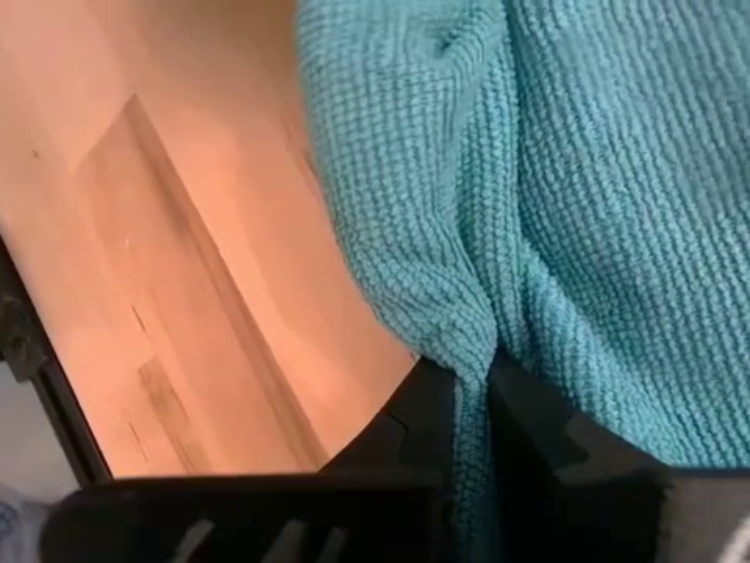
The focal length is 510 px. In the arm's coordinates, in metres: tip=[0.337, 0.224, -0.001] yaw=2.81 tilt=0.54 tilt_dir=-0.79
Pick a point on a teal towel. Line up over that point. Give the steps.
Teal towel: pixel (469, 332)
Going straight down, the gripper lands at: (476, 362)
Gap right in the image ≈ 0.004 m
Gap up in the image ≈ 0.011 m
Image right, in the arm's axes = (cos(yaw), sin(yaw)) = (cos(2.81), sin(2.81)) = (-0.946, 0.326)
Image up, in the arm's axes = (-sin(yaw), cos(yaw)) = (-0.326, -0.946)
Move = gap right × image right + gap up × image up = 0.004 × (-0.946, 0.326) + 0.011 × (-0.326, -0.946) = (-0.007, -0.009) m
Goal = tip + move = (0.337, 0.224) + (-0.007, -0.009) = (0.330, 0.215) m
Length of the move = √((-0.007)² + (-0.009)²) = 0.011 m
Already lined up (within 0.02 m)? 0.011 < 0.02, so yes
